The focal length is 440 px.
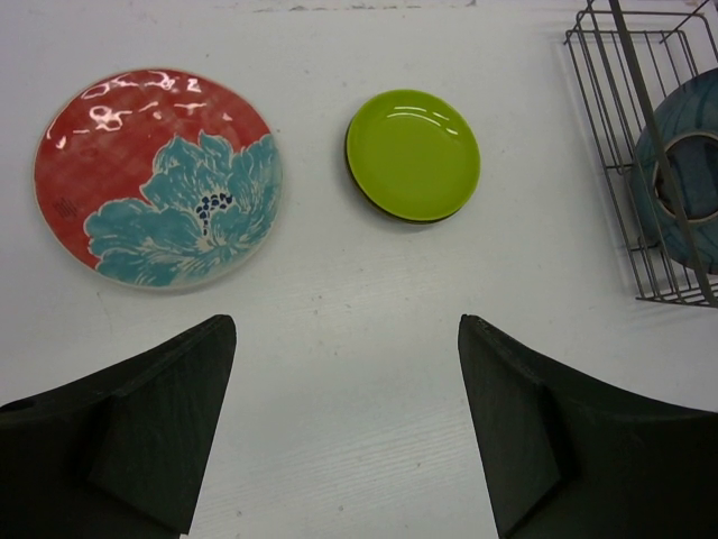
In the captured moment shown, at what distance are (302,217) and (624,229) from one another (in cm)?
40.3

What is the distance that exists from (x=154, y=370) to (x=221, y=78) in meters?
0.440

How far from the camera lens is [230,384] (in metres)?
0.405

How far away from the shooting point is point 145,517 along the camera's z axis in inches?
3.52

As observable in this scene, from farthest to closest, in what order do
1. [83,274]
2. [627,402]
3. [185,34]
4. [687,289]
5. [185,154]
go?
[687,289], [185,34], [185,154], [83,274], [627,402]

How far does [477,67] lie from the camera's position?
0.545m

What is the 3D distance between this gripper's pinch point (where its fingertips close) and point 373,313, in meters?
0.304

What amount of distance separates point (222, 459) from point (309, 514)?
95 millimetres

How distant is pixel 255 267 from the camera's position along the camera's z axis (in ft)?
1.414

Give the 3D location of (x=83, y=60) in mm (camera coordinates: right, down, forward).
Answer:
(-273, -211, 425)

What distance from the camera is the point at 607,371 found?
1.678 ft

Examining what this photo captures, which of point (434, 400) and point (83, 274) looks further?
point (434, 400)

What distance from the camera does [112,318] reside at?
0.390 metres

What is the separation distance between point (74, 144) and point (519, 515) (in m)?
0.452

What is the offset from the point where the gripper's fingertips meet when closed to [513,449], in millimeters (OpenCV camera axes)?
(39, 22, -53)

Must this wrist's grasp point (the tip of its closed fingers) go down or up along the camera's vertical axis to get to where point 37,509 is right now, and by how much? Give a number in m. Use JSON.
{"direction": "down", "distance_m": 0.018}

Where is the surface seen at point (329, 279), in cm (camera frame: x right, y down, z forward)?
(-3.3, 0.4, 44.8)

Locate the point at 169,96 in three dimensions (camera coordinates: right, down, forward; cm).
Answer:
(-18.6, -17.4, 42.2)

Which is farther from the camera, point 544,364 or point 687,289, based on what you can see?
point 687,289

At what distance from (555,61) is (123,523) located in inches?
26.46

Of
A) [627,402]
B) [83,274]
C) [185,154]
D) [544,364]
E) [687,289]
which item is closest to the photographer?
[627,402]

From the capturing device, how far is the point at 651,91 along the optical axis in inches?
24.07

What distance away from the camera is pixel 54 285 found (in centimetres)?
38.3

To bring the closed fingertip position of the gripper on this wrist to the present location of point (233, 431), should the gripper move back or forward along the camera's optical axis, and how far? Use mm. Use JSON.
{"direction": "forward", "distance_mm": 248}

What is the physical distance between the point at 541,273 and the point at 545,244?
3.7 cm

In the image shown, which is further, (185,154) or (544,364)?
(185,154)

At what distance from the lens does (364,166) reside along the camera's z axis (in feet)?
1.506
